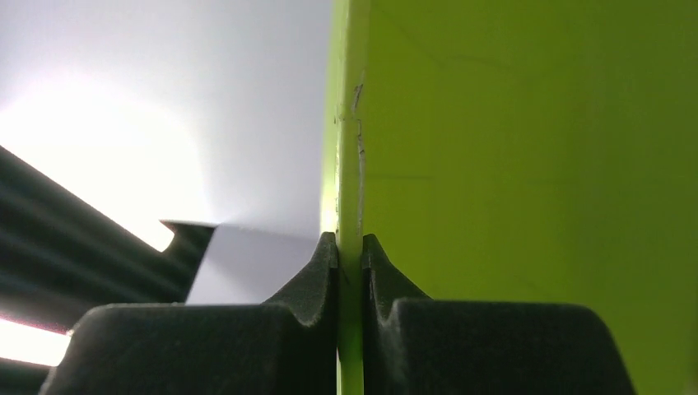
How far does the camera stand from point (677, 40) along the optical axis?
7.61 inches

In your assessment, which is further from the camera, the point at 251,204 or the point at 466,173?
the point at 251,204

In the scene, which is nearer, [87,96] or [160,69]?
[160,69]

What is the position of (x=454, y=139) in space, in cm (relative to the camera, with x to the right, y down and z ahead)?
(5.3, -3.3, 18.9)

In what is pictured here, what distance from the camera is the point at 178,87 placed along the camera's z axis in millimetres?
759

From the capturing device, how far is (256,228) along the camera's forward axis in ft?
3.886

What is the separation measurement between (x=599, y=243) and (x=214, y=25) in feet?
2.244

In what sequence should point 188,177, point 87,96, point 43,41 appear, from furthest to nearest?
point 188,177
point 87,96
point 43,41

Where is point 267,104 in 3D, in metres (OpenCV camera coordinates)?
(-0.189, -0.212, 0.764)

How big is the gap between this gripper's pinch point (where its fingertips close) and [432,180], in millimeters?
62

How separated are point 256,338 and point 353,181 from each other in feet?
0.305

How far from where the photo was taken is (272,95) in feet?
2.441

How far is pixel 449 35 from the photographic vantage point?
0.188 meters

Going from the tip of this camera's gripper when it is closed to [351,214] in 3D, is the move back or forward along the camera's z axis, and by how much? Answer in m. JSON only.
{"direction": "back", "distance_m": 0.028}

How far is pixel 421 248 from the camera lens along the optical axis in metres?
0.185

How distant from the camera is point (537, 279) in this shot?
0.630 feet

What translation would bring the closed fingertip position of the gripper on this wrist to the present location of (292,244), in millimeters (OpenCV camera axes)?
(-203, 122, 1008)

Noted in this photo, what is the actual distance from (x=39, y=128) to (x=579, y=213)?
1203 mm

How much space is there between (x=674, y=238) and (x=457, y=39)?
0.535ft

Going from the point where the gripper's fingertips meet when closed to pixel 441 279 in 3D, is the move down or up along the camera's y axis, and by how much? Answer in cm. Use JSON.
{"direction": "down", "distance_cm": 2.5}

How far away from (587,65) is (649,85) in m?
0.037

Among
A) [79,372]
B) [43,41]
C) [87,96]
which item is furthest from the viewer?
[87,96]

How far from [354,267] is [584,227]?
0.152 m

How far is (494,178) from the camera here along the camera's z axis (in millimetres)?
190

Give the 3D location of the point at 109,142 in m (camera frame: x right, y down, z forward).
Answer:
(-0.648, -0.157, 0.927)

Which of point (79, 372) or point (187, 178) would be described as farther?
point (187, 178)

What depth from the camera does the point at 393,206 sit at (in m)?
0.184
